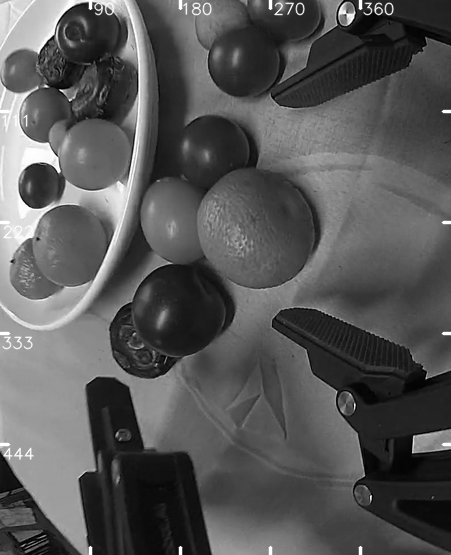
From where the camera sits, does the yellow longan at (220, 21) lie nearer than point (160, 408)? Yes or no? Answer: yes
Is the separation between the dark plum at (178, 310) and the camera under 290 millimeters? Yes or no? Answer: yes
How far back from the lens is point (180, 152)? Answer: 133 millimeters
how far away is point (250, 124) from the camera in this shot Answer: 140 millimeters
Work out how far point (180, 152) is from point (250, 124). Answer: 34 millimeters
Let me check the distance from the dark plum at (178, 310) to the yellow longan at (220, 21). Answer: 123 millimeters
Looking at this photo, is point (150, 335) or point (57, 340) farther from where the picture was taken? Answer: point (57, 340)
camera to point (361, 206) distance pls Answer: 123 millimeters
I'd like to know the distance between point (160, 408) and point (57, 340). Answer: 114 millimeters
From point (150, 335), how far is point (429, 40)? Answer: 167 millimeters
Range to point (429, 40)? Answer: 91 millimeters
